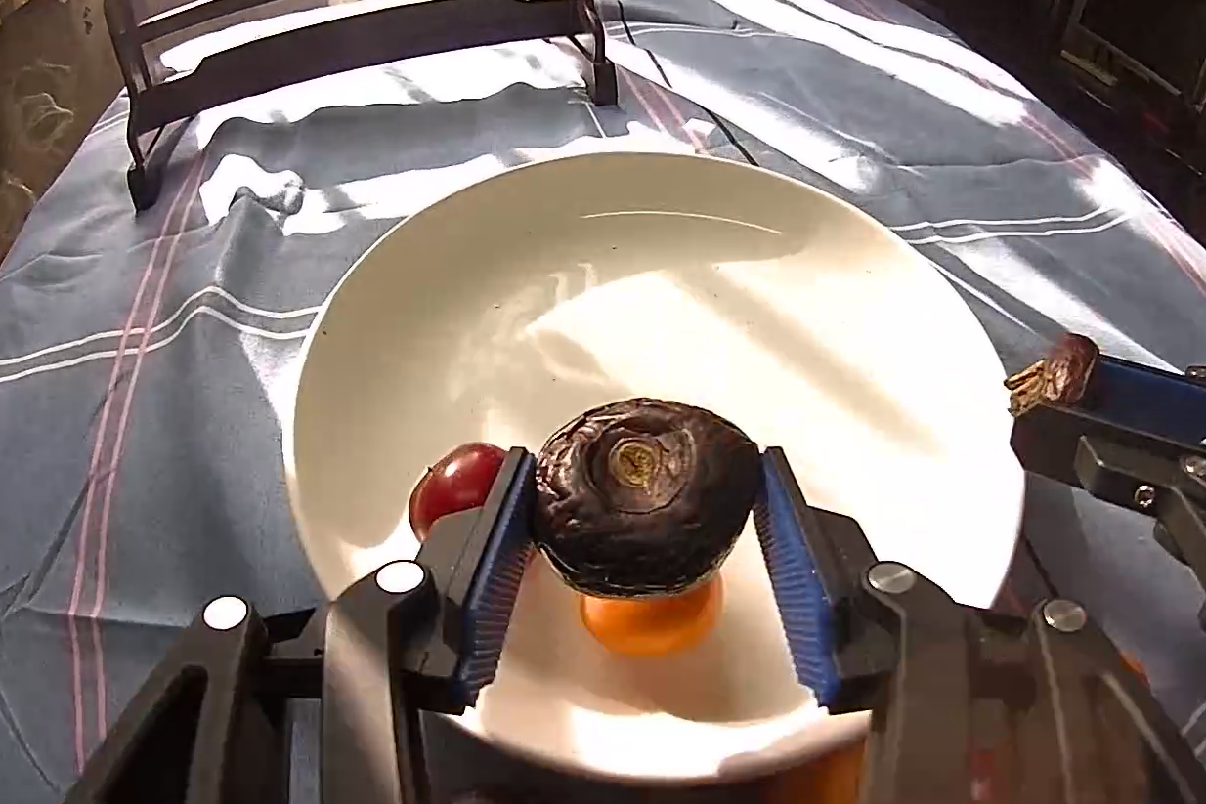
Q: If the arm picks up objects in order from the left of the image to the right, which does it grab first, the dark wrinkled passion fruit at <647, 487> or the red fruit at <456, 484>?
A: the red fruit
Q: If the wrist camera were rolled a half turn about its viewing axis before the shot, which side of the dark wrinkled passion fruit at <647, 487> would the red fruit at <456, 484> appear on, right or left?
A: right
